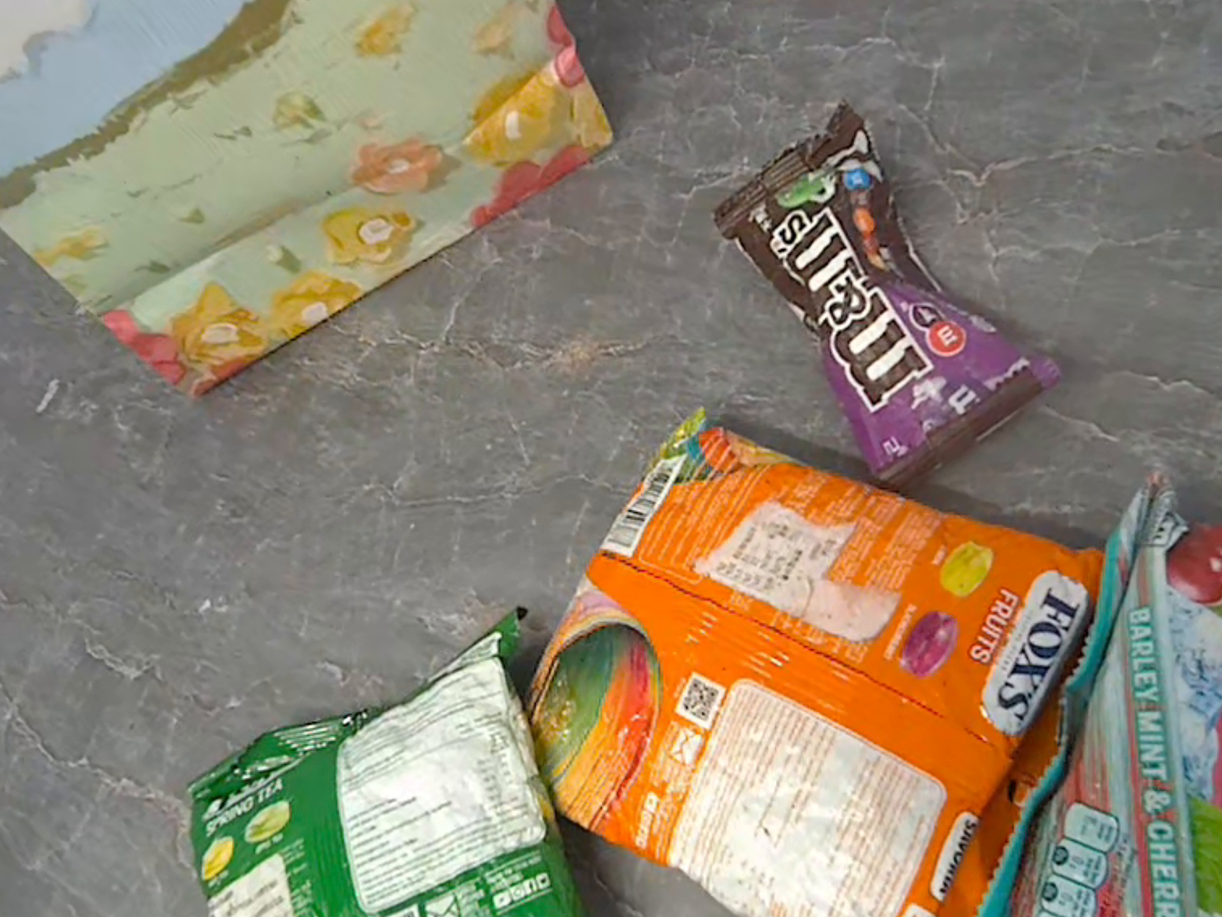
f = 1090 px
Would the left arm have the shorter reach to the orange pouch, if arms stood at the photo's left and right edges?
A. yes
B. no
Answer: B
If the picture stays fixed, which way must the frame move to put the orange pouch in the centre, right or left?
A. right
B. left
Answer: A
